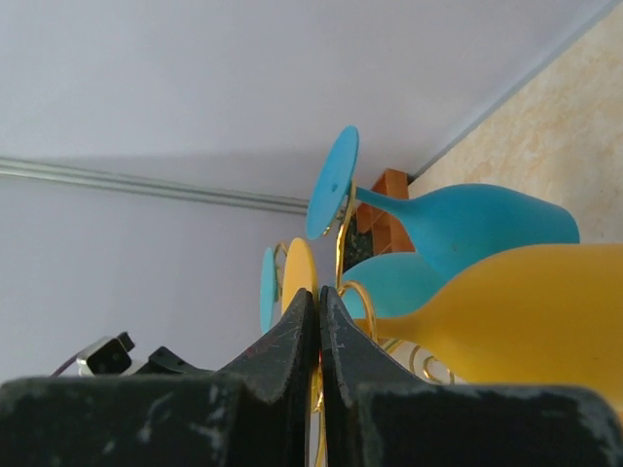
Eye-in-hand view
What's the camera depth reading for the spot at (x=78, y=195)? [mm] Just the number.
958
Next, the distance between the spot at (x=500, y=20) and the spot at (x=91, y=205). [mm] Just the number.
878
ok so the spot at (x=91, y=205) and the spot at (x=515, y=58), which one is further away from the camera in this shot
spot at (x=91, y=205)
